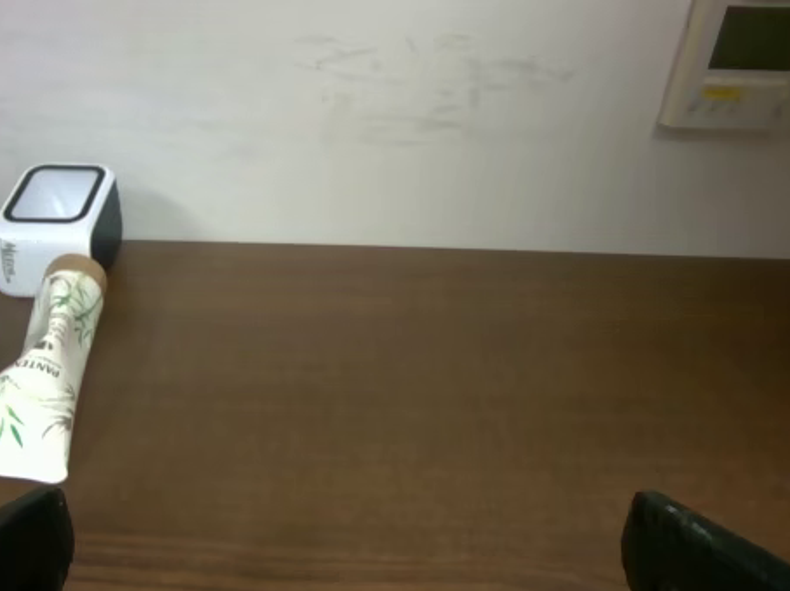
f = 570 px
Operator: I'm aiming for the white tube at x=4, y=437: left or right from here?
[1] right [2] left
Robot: 2
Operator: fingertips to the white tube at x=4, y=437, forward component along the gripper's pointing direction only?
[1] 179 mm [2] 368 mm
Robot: 1
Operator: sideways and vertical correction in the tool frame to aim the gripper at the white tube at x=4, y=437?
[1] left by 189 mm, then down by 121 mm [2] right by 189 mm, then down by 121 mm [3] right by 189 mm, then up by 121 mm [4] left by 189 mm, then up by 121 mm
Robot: 1
